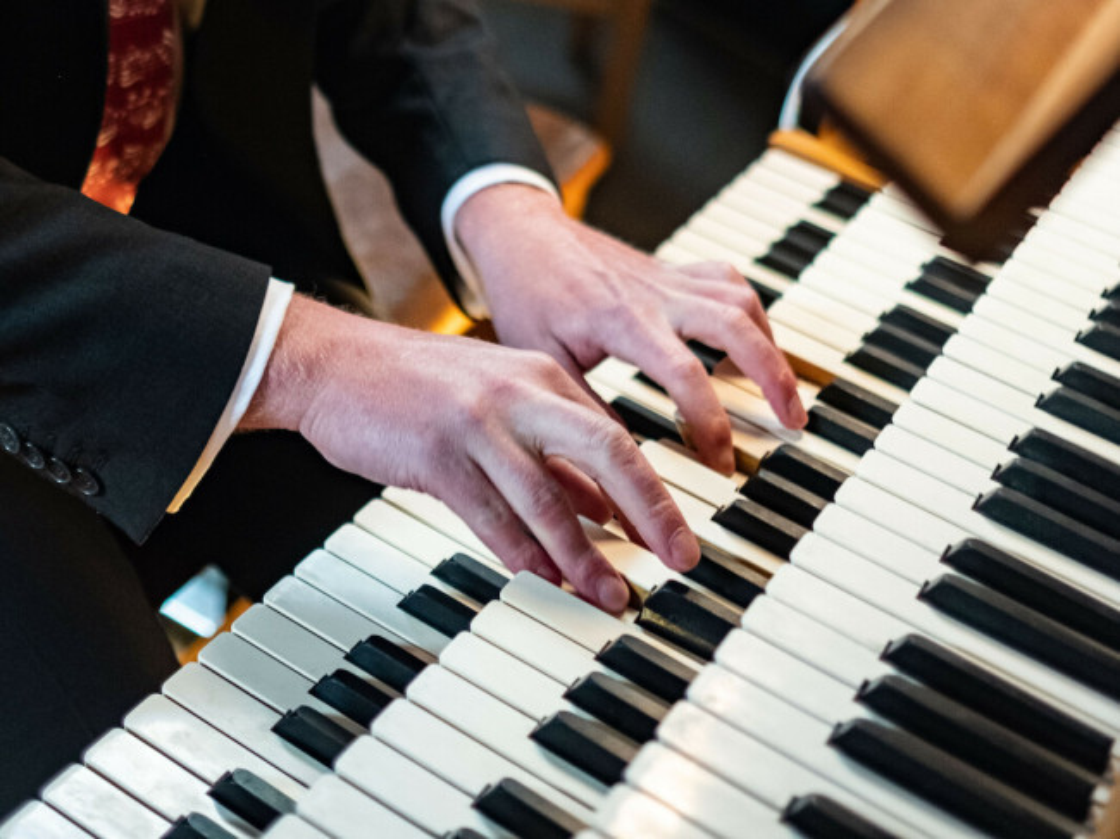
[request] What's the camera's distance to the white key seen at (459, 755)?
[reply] roughly 20.5 inches
